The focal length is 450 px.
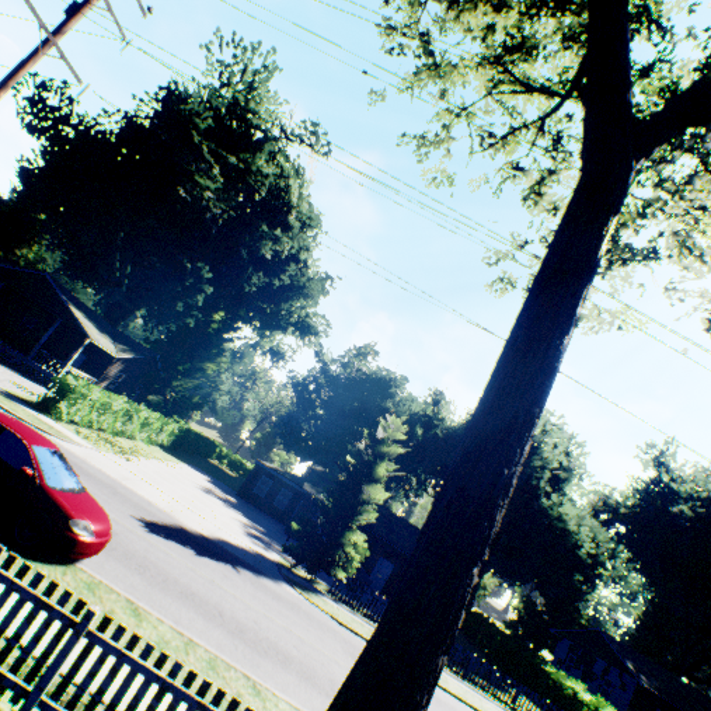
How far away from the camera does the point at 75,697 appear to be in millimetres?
4658

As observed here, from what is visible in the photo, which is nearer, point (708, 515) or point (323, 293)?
point (323, 293)

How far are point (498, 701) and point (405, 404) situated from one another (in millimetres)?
40207

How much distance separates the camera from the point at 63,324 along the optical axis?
36215mm

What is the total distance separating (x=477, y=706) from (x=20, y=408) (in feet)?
73.2

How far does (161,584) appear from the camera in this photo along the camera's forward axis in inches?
403

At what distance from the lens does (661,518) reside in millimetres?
54000

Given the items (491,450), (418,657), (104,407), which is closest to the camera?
(418,657)

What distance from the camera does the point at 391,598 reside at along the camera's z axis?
3567mm

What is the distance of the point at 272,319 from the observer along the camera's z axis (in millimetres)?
53626

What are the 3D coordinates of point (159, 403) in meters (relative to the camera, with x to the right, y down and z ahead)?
(-18.87, 4.65, 42.14)

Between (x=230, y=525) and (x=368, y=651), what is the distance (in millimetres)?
21361

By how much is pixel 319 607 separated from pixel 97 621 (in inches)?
459

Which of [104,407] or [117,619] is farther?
[104,407]

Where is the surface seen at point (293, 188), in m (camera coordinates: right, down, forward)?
(-6.24, -16.48, 45.71)

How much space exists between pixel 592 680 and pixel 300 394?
43168 mm

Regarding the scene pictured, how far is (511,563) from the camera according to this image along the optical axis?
39.6m

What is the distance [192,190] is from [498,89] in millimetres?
29112

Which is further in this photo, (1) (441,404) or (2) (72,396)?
(1) (441,404)

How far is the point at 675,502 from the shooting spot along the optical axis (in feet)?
202

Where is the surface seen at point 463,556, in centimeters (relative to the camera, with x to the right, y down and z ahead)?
(84, 157, 343)

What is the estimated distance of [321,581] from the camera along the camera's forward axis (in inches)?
898

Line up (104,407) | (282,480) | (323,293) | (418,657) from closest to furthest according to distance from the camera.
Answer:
(418,657), (104,407), (282,480), (323,293)
